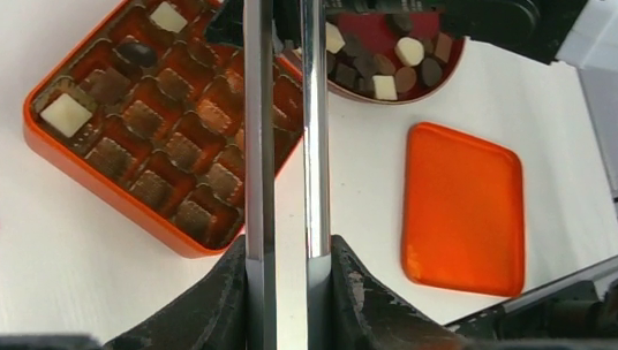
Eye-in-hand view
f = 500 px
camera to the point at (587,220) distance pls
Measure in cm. 71.3cm
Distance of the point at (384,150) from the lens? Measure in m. 0.555m
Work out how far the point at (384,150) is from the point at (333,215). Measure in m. 0.097m
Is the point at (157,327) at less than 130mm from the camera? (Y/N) Y
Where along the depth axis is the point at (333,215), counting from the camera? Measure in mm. 521mm
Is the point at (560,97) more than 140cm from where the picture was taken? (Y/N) N
